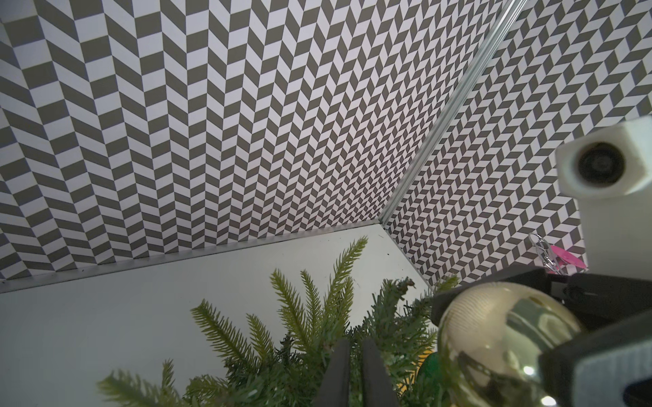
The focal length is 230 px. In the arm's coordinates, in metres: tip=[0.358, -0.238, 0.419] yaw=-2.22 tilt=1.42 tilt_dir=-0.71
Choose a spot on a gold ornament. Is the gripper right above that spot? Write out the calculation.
Gold ornament: pixel (503, 323)
Where the gripper would land: below the picture
Offset right in the picture ~ 0.047 m
Offset up in the picture ~ -0.002 m
Picture right, in the arm's axes = (cos(yaw), sin(yaw)) = (cos(-2.22), sin(-2.22)) = (-0.605, -0.797)
Picture up, in the arm's axes = (-sin(yaw), cos(yaw)) = (0.797, -0.605)
Move = offset right * picture right + offset up * picture up = 0.047 * (-0.605, -0.797) + (-0.002) * (0.797, -0.605) = (-0.030, -0.036) m
Target = tip + move = (0.358, -0.238) + (-0.030, -0.036) = (0.328, -0.274) m
Distance to move = sqrt((-0.030)**2 + (-0.036)**2) = 0.047 m
Lined up (within 0.02 m)? 0.047 >= 0.02, so no
